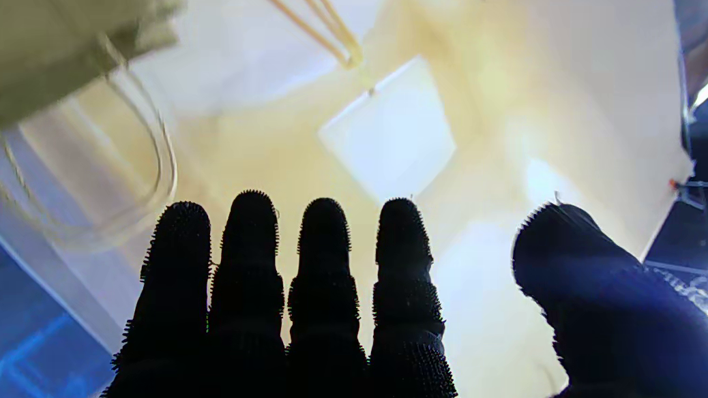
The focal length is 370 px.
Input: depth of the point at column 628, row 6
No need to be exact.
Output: 85 cm.
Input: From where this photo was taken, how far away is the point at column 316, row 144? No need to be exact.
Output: 48 cm.
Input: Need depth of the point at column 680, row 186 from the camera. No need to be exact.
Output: 108 cm.
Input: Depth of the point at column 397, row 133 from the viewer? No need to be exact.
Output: 56 cm.
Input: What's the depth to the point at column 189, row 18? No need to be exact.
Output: 43 cm.
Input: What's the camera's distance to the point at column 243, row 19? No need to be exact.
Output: 46 cm.
